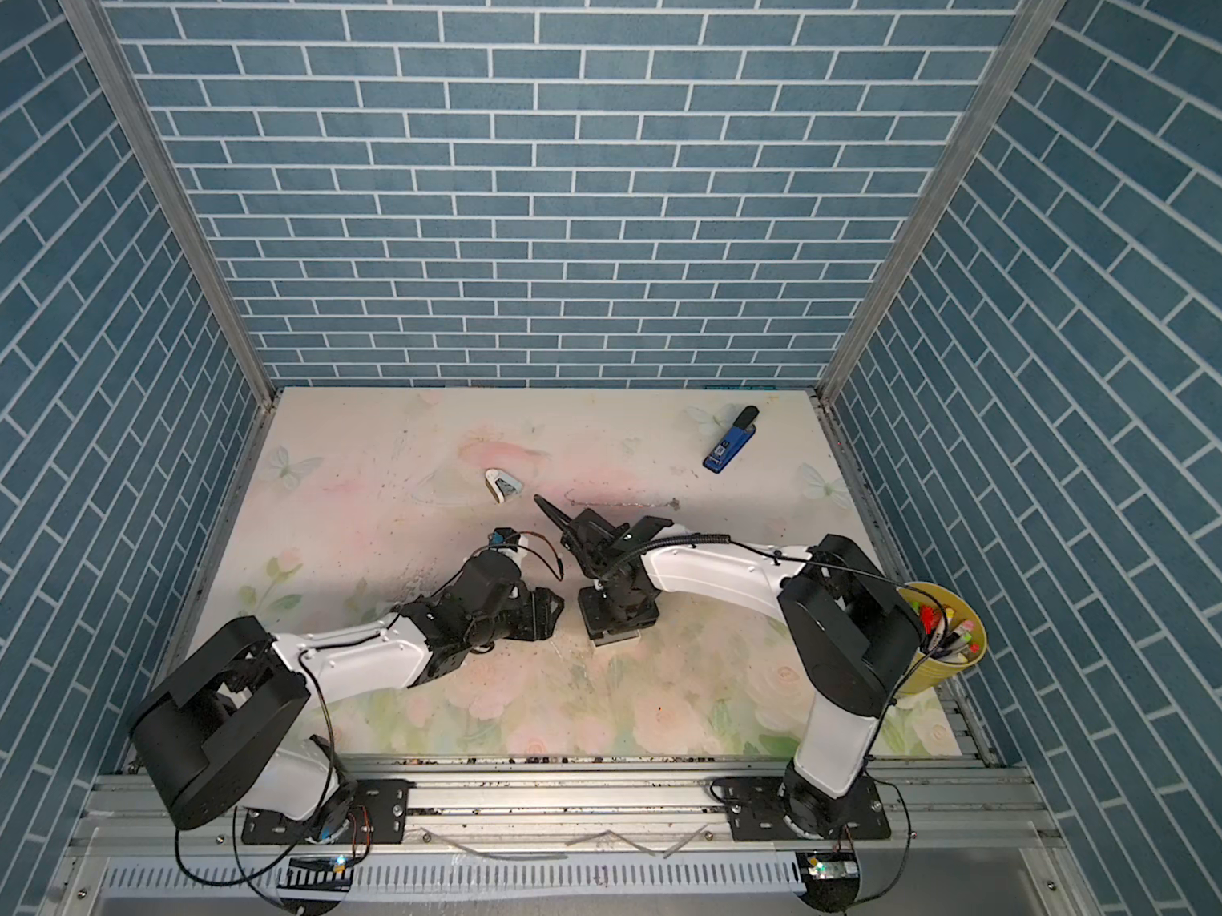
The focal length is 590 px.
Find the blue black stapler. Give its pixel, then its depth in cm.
(723, 453), 110.3 cm
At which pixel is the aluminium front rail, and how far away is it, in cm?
(662, 805), 76.8 cm
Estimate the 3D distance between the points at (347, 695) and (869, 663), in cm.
45.3
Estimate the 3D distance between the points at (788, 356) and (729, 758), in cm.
77.6
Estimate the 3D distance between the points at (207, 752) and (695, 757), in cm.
65.1
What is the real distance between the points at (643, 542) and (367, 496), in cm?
57.9
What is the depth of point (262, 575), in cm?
97.1
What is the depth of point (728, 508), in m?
1.065
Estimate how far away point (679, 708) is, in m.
0.843
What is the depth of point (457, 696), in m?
0.849
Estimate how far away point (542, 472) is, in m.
1.117
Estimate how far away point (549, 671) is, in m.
0.875
